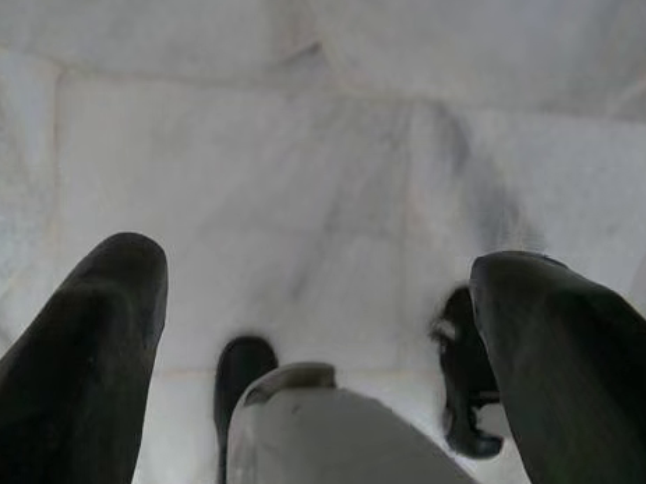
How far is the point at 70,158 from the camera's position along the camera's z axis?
0.570 m

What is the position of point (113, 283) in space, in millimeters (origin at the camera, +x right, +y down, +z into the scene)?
(-30, 6, 78)

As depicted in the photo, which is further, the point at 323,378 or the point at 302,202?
the point at 302,202

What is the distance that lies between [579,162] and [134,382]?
704 mm

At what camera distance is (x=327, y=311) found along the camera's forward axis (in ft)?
2.088

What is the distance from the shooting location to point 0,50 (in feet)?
1.809

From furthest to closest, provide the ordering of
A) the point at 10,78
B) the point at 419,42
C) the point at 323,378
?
the point at 419,42 → the point at 10,78 → the point at 323,378

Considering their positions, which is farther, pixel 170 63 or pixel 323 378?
pixel 170 63

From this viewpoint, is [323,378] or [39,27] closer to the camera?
[323,378]

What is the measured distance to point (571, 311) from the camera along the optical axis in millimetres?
79

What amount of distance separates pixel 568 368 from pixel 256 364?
530 millimetres

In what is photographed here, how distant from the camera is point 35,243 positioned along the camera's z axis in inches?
22.34

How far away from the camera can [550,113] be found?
2.236 ft

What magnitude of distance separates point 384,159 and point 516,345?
0.567 meters

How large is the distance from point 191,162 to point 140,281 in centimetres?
53.3

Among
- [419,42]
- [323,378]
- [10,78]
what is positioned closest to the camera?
[323,378]

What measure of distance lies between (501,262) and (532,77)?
0.642m

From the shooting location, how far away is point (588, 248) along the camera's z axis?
69.8 cm

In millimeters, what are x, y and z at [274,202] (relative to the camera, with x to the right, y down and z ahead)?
(-55, -43, 620)

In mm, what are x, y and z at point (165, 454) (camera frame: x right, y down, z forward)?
(-172, 230, 604)

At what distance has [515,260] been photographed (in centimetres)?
10.0

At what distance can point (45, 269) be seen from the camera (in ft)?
1.874

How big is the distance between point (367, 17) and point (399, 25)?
38 millimetres
